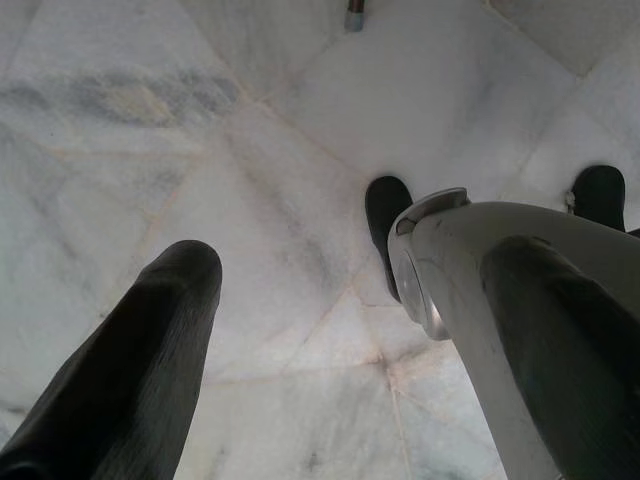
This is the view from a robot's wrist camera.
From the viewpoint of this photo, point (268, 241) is 60.5 cm away.
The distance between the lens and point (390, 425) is 63.6 cm.
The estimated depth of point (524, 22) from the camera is 54.4 cm.
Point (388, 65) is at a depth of 55.7 cm.
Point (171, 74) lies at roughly 57.9 cm from the camera.
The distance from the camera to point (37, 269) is 63.8 cm.
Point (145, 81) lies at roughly 58.3 cm from the camera.
